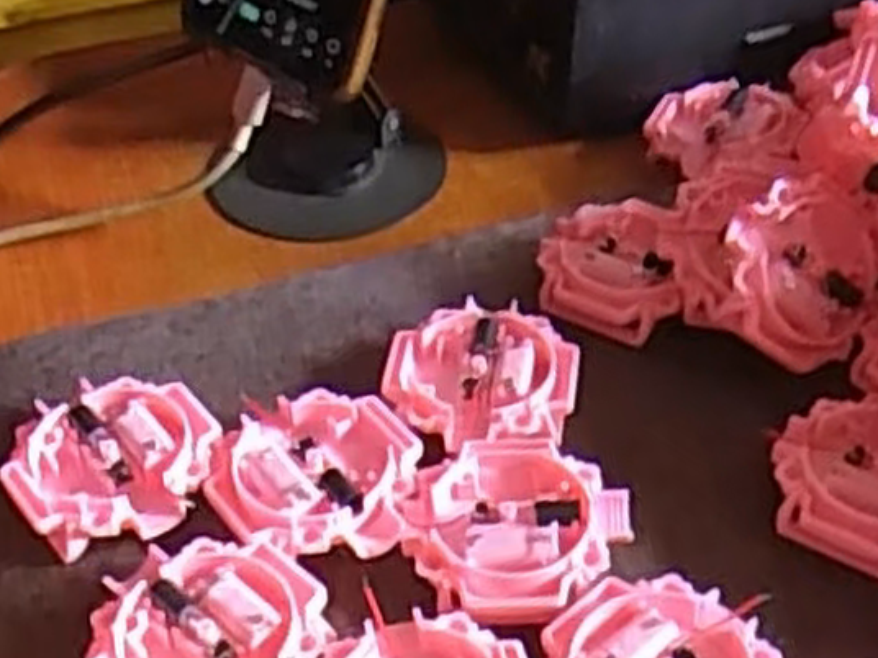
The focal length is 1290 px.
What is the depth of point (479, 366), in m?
0.352
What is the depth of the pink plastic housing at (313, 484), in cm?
33.6
